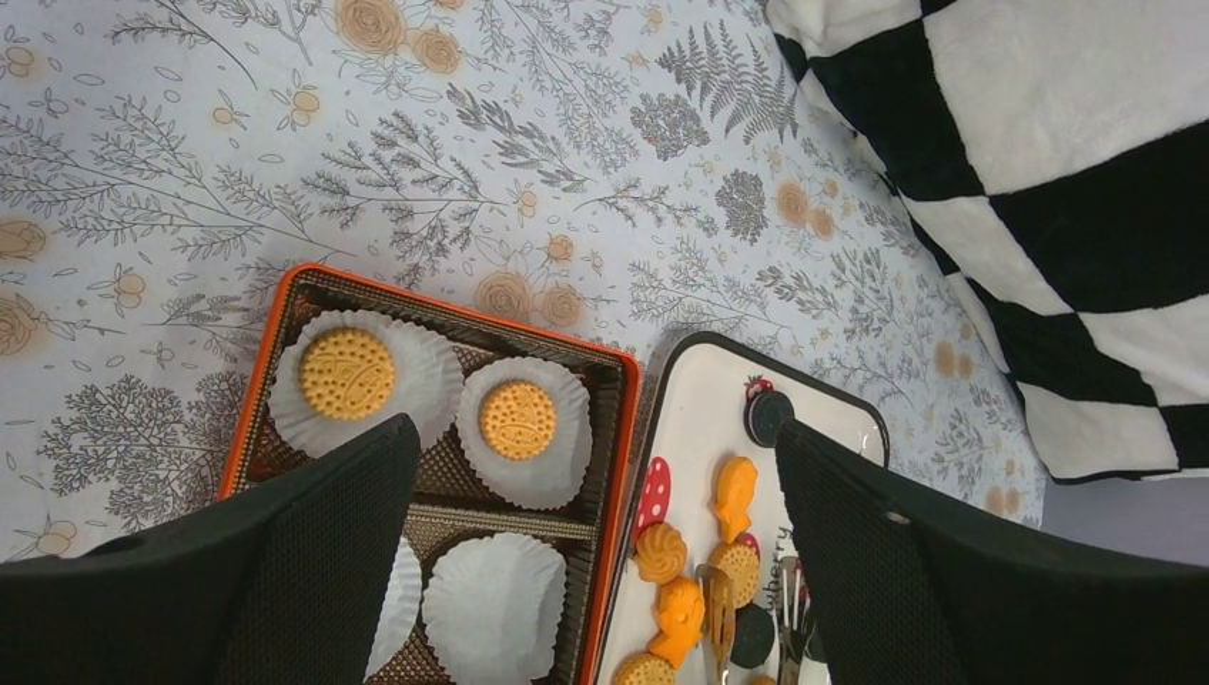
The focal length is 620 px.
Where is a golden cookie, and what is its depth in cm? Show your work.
Position in the image: (345, 374)
Edges: (347, 328), (347, 418)
Size in the image = 418 - 328 = 90 px
True size ~ 4.7 cm
Depth = focal length * true size / size in the image = 620 * 4.7 / 90 = 32.4 cm
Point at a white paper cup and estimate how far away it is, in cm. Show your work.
Position in the image: (539, 484)
Edges: (458, 433), (590, 433)
Size in the image = 590 - 458 = 132 px
True size ~ 8.5 cm
Depth = focal length * true size / size in the image = 620 * 8.5 / 132 = 39.9 cm
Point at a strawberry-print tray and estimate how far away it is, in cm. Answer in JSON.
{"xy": [716, 371], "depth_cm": 47.9}
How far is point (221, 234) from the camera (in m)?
0.31
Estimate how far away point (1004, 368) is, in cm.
69.9
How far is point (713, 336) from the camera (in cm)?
46.0
